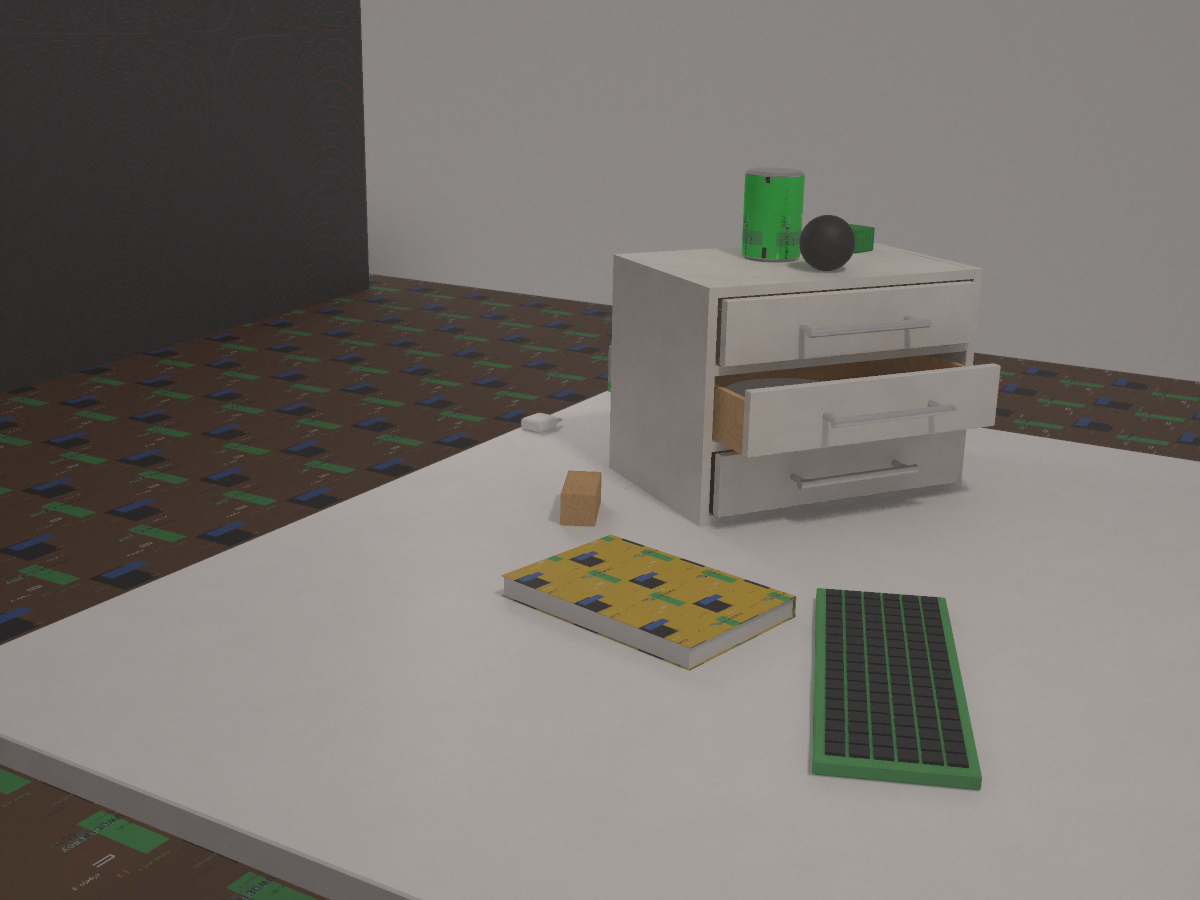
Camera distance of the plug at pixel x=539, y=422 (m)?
2.00 meters.

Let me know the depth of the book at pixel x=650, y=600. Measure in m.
1.37 meters.

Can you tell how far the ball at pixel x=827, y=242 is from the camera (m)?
1.64 meters.

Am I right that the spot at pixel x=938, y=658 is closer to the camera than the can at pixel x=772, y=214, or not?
Yes.

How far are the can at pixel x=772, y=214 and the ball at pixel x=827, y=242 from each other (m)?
0.10 meters.

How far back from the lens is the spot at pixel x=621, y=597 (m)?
1.38 meters.

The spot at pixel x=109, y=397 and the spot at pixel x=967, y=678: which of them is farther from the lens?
The spot at pixel x=109, y=397.

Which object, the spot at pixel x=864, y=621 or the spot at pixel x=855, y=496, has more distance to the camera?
The spot at pixel x=855, y=496.

